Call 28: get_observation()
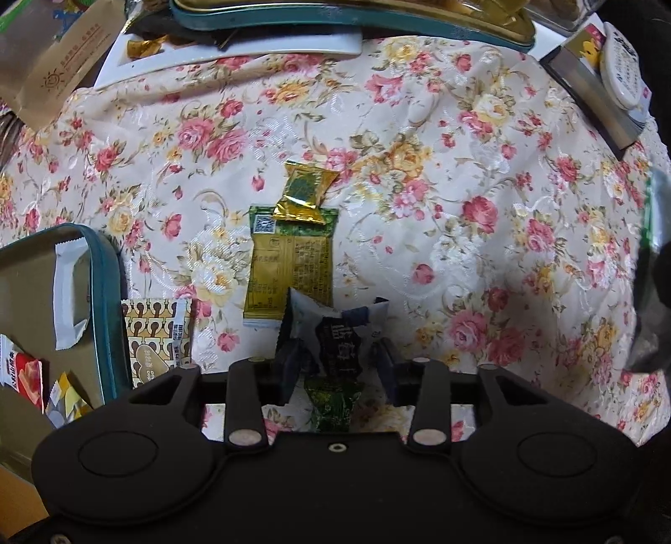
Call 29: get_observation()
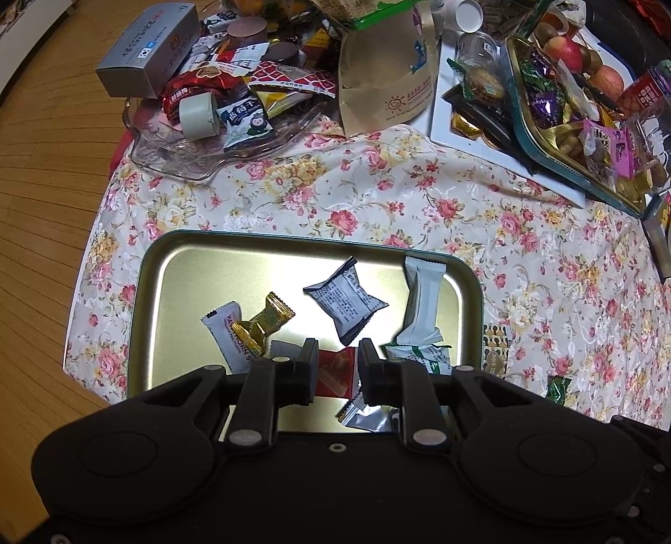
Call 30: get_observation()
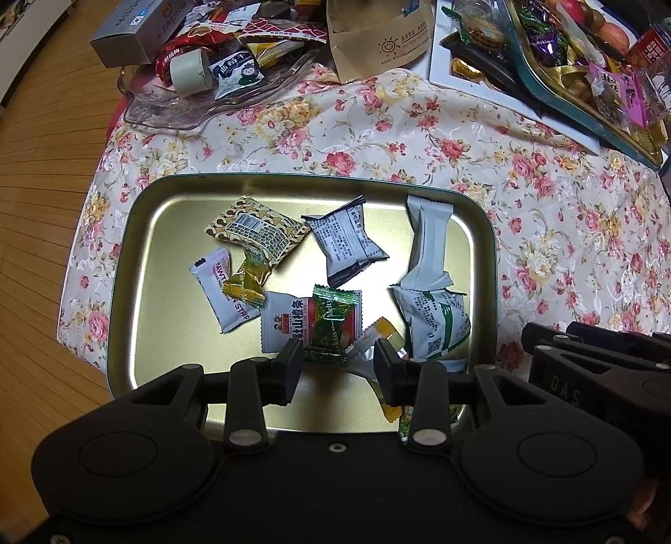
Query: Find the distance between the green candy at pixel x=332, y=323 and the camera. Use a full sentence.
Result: Along the camera's viewing axis, the green candy at pixel x=332, y=323 is 8.6 in out.
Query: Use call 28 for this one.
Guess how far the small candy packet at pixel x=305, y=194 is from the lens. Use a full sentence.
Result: In camera coordinates, the small candy packet at pixel x=305, y=194 has a depth of 6.6 in.
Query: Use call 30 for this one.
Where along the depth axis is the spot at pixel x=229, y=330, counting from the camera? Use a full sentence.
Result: By my estimate, the spot at pixel x=229, y=330 is 9.4 in from the camera.
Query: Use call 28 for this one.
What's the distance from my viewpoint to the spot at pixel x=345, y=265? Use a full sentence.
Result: The spot at pixel x=345, y=265 appears at a camera distance of 7.2 in.
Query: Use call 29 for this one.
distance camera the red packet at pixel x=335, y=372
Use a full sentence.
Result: The depth at the red packet at pixel x=335, y=372 is 10.0 in.
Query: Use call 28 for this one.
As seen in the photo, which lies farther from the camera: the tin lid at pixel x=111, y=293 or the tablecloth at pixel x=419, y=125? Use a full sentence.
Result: Of the tin lid at pixel x=111, y=293 and the tablecloth at pixel x=419, y=125, the camera is farther from the tablecloth.
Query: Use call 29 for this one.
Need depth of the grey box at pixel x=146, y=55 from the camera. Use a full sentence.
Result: From where the picture was taken, the grey box at pixel x=146, y=55 is about 8.6 in away.
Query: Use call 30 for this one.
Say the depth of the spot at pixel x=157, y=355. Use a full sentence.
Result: Measured from the camera, the spot at pixel x=157, y=355 is 9.2 in away.
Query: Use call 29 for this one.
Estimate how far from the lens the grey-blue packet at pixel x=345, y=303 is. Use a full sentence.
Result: The camera sees the grey-blue packet at pixel x=345, y=303 at a depth of 10.2 in.
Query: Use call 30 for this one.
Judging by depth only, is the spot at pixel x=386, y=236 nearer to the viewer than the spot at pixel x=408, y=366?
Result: No
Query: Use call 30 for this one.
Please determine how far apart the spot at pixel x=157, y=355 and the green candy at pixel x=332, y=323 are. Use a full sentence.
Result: The direct distance between the spot at pixel x=157, y=355 and the green candy at pixel x=332, y=323 works out to 6.2 in.
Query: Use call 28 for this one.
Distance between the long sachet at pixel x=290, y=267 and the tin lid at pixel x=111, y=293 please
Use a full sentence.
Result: The Euclidean distance from the long sachet at pixel x=290, y=267 to the tin lid at pixel x=111, y=293 measures 4.7 in.
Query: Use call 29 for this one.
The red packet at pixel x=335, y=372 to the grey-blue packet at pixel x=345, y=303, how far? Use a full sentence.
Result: The estimated distance from the grey-blue packet at pixel x=345, y=303 to the red packet at pixel x=335, y=372 is 2.4 in.
